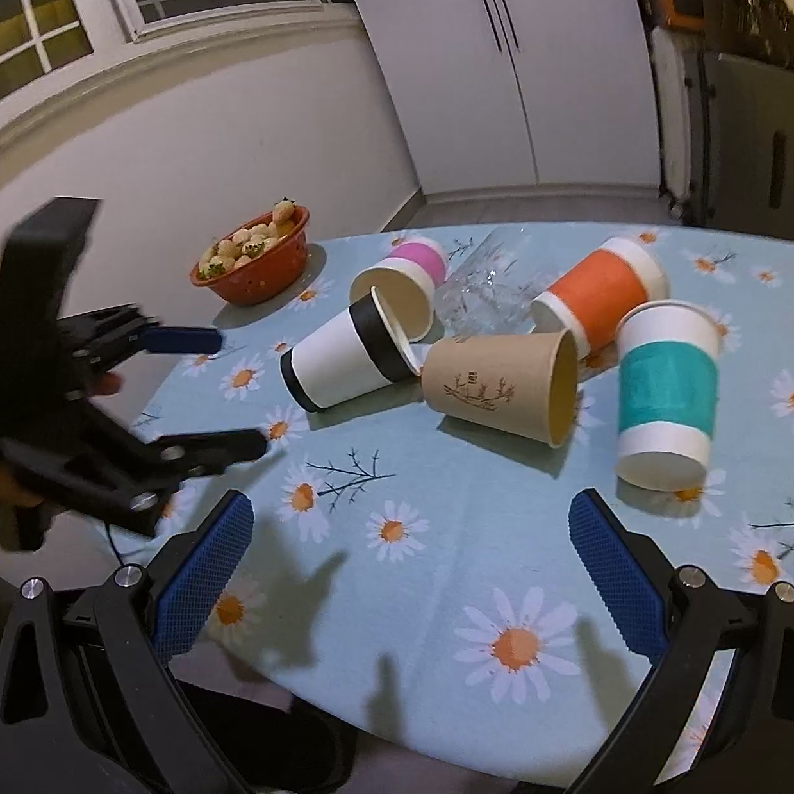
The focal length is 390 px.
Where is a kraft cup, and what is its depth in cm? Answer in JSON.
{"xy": [500, 387], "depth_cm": 21.4}
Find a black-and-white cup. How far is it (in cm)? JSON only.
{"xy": [348, 361], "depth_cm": 27.8}
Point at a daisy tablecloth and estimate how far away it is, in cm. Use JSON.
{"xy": [477, 512], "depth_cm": 22.4}
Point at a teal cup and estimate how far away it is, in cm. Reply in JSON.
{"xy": [665, 394], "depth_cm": 16.9}
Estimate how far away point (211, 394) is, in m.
0.390
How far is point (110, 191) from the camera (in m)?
0.514
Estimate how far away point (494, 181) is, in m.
1.452
